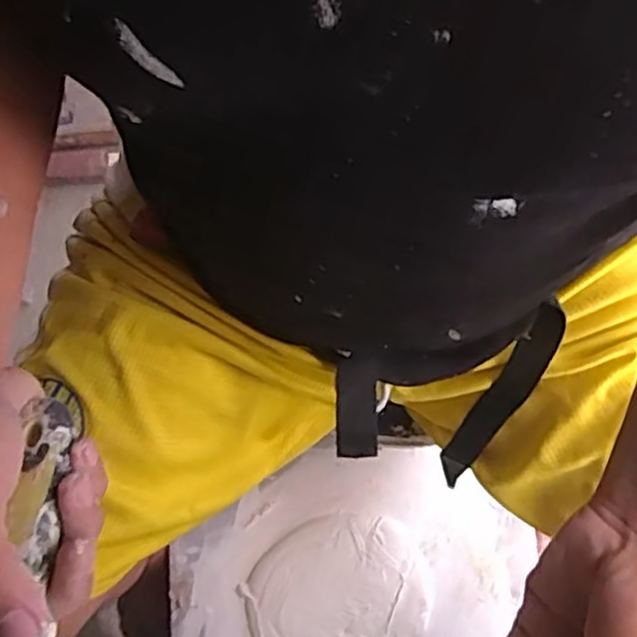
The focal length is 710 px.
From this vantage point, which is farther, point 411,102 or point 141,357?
point 141,357

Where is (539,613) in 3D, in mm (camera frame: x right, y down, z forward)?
(111, 148, 355)

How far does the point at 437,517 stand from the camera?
87.6 centimetres

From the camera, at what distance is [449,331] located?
0.41 metres

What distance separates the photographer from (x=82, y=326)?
478mm

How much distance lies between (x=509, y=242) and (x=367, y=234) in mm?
65

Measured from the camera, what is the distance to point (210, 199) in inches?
13.20

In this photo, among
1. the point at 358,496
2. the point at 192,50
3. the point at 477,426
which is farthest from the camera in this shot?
the point at 358,496

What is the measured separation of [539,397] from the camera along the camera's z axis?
48.0cm

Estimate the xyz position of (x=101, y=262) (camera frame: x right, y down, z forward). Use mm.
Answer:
(-146, -38, 482)

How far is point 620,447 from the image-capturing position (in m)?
0.35

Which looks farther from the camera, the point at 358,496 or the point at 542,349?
the point at 358,496

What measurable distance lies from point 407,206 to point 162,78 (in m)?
0.11

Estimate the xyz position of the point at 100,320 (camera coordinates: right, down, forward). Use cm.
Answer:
(-14.5, 0.2, 47.6)

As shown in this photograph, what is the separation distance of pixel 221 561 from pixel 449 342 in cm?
52.1

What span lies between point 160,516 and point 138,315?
14.6 centimetres

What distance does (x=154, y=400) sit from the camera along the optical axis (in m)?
0.48

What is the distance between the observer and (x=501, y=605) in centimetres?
86.2

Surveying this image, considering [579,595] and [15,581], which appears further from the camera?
[579,595]

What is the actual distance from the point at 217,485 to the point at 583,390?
0.27m

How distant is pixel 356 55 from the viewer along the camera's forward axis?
220 millimetres

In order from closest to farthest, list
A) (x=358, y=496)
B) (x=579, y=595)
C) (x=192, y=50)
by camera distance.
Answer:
(x=192, y=50) < (x=579, y=595) < (x=358, y=496)

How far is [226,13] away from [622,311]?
0.34 m
